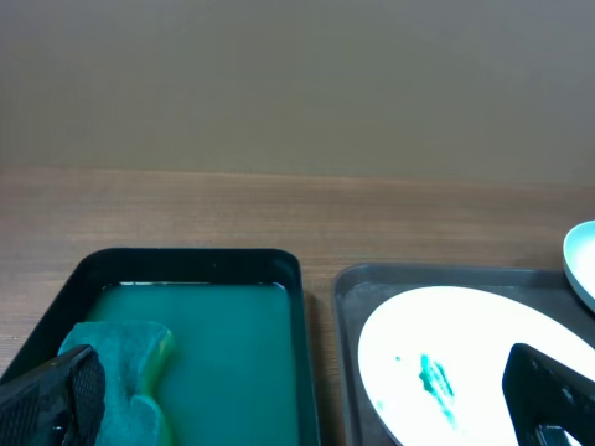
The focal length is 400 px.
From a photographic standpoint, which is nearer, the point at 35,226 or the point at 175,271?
the point at 175,271

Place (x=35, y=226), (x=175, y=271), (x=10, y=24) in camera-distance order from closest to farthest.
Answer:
(x=175, y=271) < (x=35, y=226) < (x=10, y=24)

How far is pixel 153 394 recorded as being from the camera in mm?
269

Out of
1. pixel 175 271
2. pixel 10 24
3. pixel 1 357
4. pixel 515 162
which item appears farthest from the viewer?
pixel 515 162

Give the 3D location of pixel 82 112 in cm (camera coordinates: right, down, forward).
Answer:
(-29.5, -15.3, 55.5)

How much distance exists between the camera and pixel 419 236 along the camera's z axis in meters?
0.48

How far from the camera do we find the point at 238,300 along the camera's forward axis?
0.36 meters

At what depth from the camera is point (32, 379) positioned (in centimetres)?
7.4

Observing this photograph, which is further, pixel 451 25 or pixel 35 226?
pixel 451 25

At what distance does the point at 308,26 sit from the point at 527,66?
1.004 feet

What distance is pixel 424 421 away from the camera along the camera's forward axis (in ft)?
0.87

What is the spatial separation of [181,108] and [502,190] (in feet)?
1.60

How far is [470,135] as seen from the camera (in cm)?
59.2

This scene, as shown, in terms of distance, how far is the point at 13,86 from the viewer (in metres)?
0.53

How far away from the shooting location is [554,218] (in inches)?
21.10

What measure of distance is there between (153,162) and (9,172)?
19.8cm

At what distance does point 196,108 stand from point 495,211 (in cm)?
43.4

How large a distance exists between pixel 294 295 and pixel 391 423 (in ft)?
0.42

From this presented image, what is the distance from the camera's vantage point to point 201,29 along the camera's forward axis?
1.663 feet

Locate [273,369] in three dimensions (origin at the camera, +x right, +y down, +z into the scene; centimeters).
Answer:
(-1.8, 10.9, 29.7)

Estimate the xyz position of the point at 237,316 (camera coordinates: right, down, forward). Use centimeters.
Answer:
(-5.1, 7.9, 34.2)

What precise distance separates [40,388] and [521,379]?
0.10 m

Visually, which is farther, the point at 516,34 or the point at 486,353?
the point at 516,34
